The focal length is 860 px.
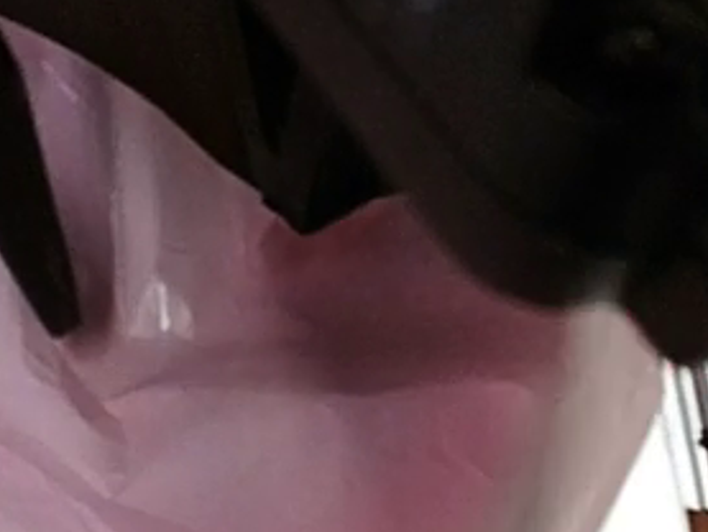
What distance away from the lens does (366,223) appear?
0.156 m

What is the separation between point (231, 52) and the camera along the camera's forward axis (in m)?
0.152

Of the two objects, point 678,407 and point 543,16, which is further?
point 678,407

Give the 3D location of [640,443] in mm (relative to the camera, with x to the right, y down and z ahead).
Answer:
(48, 29, 137)

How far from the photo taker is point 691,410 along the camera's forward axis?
0.135 metres

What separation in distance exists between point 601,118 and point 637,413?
11.8 centimetres

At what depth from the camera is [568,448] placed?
0.466 feet

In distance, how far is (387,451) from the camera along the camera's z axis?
149 mm

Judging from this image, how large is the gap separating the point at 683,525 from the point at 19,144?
117mm

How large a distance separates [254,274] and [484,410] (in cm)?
4.9

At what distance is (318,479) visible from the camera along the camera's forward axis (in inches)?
5.91

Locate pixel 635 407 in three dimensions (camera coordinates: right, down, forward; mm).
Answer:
(47, 23, 138)

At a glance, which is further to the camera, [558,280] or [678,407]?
[678,407]

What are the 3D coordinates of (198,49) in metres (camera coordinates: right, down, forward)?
(-0.032, -0.045, 0.172)

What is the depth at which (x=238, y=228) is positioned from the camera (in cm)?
16.2

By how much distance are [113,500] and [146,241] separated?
2.00 inches

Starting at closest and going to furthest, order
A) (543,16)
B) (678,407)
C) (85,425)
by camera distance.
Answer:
(543,16)
(678,407)
(85,425)

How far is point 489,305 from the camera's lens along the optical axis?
14.8 centimetres

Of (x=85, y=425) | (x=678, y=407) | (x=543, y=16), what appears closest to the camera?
(x=543, y=16)

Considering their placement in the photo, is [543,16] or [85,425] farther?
[85,425]

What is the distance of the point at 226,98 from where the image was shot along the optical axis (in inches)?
6.62

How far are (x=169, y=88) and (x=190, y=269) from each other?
3.9 cm

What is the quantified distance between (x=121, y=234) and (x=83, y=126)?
2.7 cm
